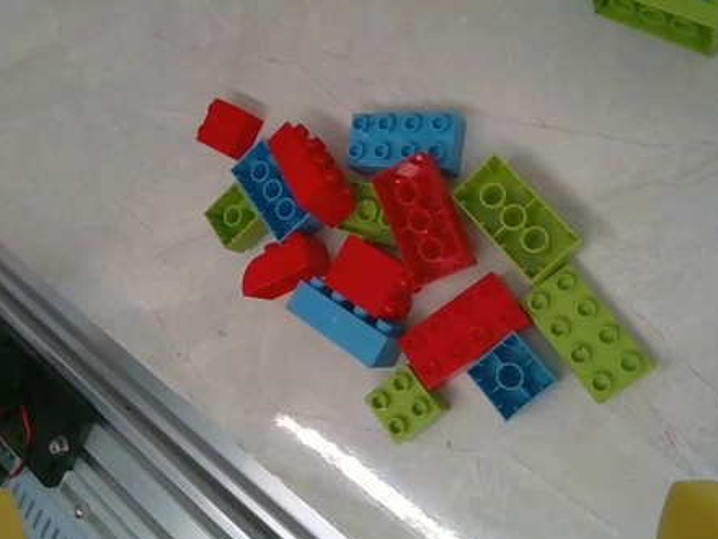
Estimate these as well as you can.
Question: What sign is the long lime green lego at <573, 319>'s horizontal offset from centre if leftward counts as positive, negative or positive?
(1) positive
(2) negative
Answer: 2

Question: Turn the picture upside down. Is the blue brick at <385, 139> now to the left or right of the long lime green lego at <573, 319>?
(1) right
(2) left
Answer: 1

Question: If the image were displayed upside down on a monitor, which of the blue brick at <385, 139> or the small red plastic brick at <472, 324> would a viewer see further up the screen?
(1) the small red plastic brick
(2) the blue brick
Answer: 1

